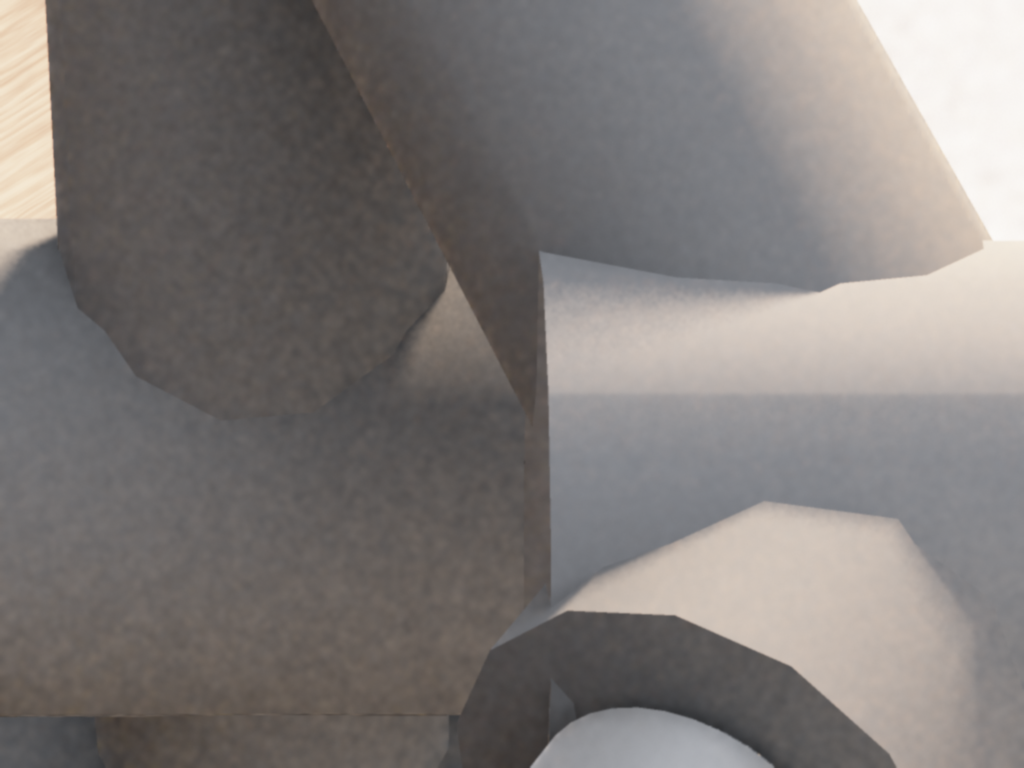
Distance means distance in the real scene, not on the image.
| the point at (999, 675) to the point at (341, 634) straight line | 20.5 cm |
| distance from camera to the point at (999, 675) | 48.2 cm |
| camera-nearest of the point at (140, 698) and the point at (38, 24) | the point at (140, 698) |
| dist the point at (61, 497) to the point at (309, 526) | 4.8 cm |
